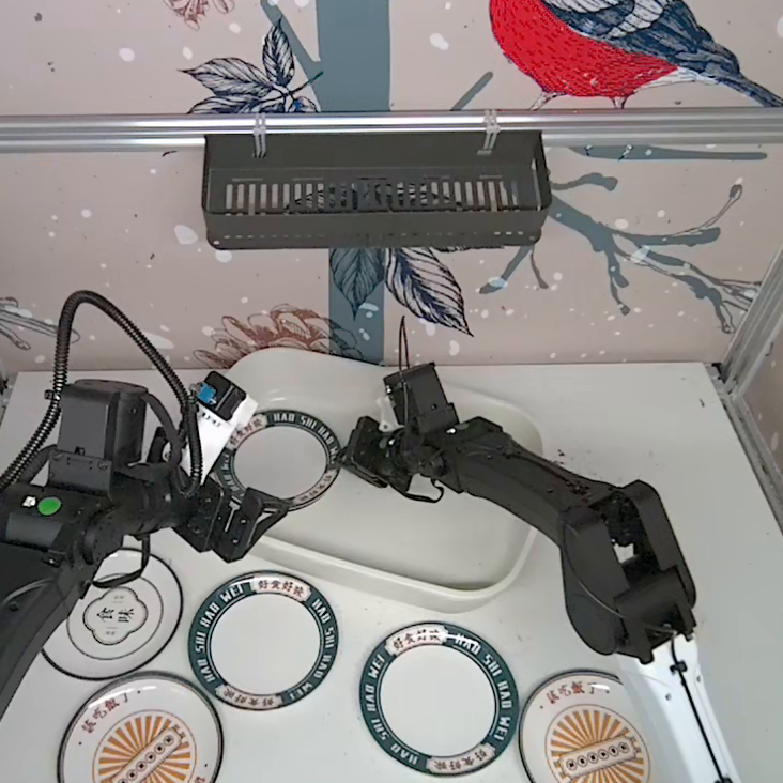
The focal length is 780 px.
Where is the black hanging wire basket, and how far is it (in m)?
(304, 189), 1.080 m
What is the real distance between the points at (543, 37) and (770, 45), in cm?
26.1
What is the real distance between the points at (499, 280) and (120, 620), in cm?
71.7
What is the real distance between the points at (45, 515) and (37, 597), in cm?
6.3
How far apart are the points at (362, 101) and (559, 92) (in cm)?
24.0
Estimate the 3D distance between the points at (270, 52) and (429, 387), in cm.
43.6
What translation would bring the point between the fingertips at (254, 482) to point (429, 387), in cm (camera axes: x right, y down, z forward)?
19.0, -10.2, 11.3
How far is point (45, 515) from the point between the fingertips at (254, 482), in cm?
26.5
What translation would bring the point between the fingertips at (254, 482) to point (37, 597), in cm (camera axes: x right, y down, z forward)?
-11.4, 5.9, -27.3
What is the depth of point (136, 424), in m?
0.61
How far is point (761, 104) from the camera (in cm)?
94.5
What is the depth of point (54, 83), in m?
0.93
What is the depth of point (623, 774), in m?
0.84
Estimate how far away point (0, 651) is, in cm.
47.3
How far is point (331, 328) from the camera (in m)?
1.23
